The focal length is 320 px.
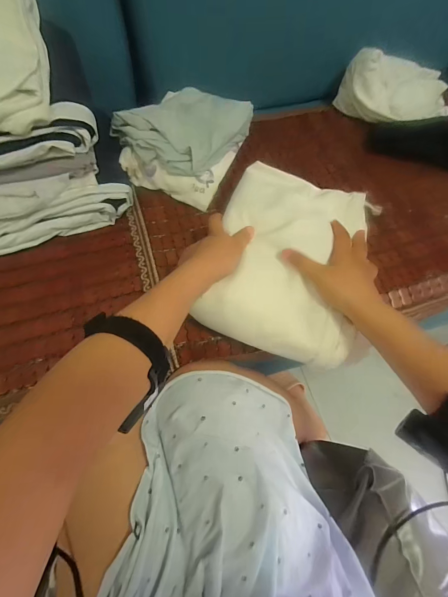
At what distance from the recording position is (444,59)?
0.796 meters

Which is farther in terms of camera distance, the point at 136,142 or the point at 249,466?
the point at 136,142

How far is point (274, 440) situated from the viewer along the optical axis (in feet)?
1.387

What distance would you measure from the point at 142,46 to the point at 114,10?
0.227ft

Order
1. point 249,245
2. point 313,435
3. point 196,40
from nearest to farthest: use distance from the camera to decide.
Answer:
point 249,245
point 196,40
point 313,435

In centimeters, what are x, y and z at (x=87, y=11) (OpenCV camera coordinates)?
(-23.8, -50.0, 55.2)

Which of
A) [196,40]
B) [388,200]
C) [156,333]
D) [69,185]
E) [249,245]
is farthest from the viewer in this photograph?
[196,40]

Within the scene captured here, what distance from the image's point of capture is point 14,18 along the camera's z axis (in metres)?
0.421

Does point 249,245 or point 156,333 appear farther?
point 249,245

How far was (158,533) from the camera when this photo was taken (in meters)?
0.356

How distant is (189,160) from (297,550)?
1.800 ft

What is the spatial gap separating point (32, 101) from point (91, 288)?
0.815 ft

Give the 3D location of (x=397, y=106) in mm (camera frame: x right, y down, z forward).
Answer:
(345, -383, 631)

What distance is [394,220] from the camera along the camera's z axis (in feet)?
1.805

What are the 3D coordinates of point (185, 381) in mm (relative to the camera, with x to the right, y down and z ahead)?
(-49, 105, 400)

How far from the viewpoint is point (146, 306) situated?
10.78 inches

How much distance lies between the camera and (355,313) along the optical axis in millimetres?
346

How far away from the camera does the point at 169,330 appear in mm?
290

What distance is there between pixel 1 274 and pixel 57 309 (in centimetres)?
12.0

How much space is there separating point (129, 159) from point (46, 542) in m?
0.523

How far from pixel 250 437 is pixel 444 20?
1.098 meters

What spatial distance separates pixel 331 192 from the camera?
47.5cm

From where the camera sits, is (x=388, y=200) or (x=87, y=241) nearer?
(x=87, y=241)
